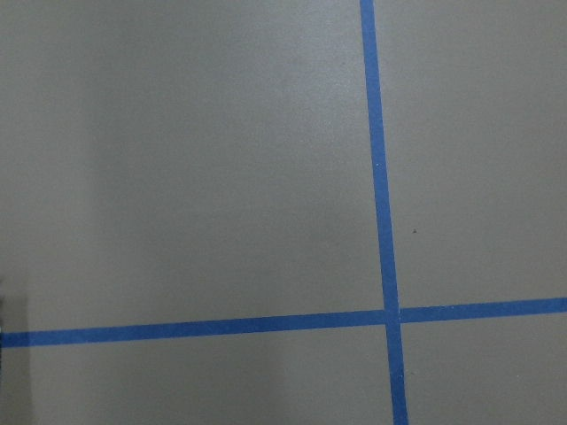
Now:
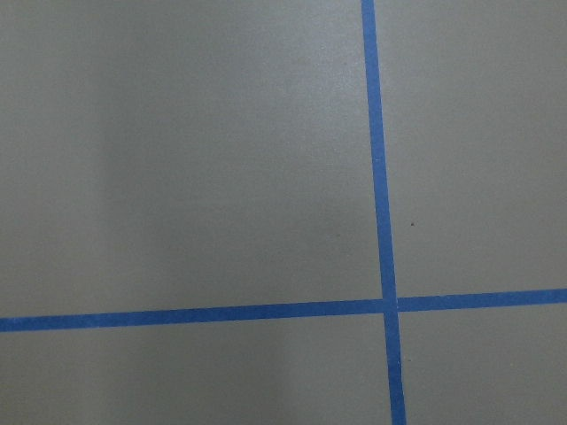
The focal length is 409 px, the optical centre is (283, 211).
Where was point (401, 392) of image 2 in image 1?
[404, 406]
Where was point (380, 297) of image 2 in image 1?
[382, 307]
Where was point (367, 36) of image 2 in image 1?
[366, 35]
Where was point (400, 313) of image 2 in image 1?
[402, 325]
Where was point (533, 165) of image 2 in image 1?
[539, 168]
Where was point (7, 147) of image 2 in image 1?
out of view
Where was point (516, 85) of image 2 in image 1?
[522, 85]
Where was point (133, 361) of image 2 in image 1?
[124, 378]
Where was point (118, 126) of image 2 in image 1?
[105, 130]
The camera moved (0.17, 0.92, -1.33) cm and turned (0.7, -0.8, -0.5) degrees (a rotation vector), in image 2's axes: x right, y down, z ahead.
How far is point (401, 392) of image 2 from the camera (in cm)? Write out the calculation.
Same point in image 1: (404, 406)
Lens distortion: small
With the camera's turn undone = (404, 406) rotated by (-0.7, 0.8, 0.5) degrees = (409, 414)
Parallax in y = 414 - 392 = 22 px
Pixels from centre = 414 - 211 = 203 px
Depth = (focal length * move down - pixels from centre * move ahead) / parallax = (409 * 0.92 - 203 * (-1.33)) / 22 = (376.28 - (-269.99)) / 22 = 646.27 / 22 = 29.4 cm
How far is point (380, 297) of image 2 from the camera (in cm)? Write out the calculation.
Same point in image 1: (382, 307)
Lens distortion: small
With the camera's turn undone = (382, 307) rotated by (-0.7, 0.8, 0.5) degrees = (387, 314)
Parallax in y = 314 - 297 = 17 px
Pixels from centre = 314 - 211 = 103 px
Depth = (focal length * move down - pixels from centre * move ahead) / parallax = (409 * 0.92 - 103 * (-1.33)) / 17 = (376.28 - (-136.99)) / 17 = 513.27 / 17 = 30.2 cm
